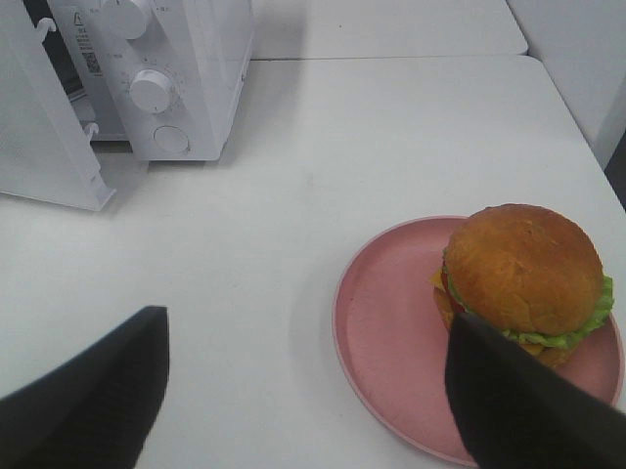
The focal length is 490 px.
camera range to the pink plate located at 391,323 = 0.393 meters
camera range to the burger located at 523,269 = 0.305 meters
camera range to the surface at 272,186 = 0.527 meters
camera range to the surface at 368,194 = 0.510 meters
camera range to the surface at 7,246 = 0.484 meters
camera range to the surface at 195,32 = 0.443 meters
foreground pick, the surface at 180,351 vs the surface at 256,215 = the surface at 180,351
